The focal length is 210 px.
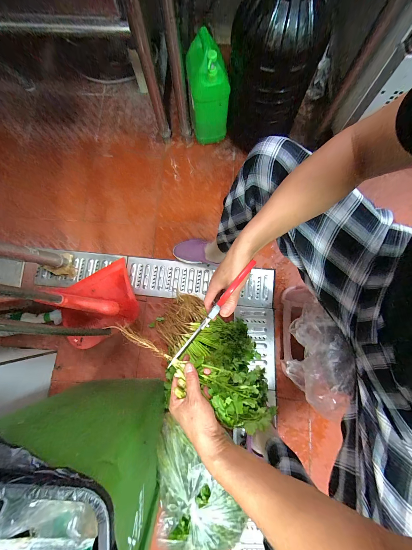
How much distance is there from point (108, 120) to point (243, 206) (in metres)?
0.828

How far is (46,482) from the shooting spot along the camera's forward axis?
0.226 meters

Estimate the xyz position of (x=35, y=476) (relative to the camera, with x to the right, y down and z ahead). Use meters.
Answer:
(-0.185, 0.219, 0.233)

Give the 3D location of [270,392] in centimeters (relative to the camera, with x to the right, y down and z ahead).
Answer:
(22.8, 41.6, 75.8)

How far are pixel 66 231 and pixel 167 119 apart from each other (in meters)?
0.593

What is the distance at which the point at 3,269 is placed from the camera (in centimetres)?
67.8

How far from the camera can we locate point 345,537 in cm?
22.1

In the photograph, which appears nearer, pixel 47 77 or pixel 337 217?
pixel 337 217

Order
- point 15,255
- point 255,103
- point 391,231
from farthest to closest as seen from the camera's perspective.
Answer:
point 255,103
point 15,255
point 391,231

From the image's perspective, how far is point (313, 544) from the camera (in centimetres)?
22.2

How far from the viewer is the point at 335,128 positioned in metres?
0.774

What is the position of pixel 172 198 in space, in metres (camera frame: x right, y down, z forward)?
(-0.145, -0.335, 0.938)

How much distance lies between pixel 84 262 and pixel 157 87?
66.1cm

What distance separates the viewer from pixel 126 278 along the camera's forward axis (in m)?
0.760

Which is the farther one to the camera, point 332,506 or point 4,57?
point 4,57

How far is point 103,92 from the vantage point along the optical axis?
2.877ft

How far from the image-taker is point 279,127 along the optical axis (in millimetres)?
897

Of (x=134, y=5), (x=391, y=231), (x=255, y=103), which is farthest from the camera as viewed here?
(x=255, y=103)

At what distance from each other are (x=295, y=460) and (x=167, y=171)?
1.043m

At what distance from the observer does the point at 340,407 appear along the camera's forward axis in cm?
46.8

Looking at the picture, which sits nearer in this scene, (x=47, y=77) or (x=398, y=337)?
(x=398, y=337)

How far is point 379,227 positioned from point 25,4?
2.862ft

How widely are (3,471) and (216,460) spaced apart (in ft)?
0.799
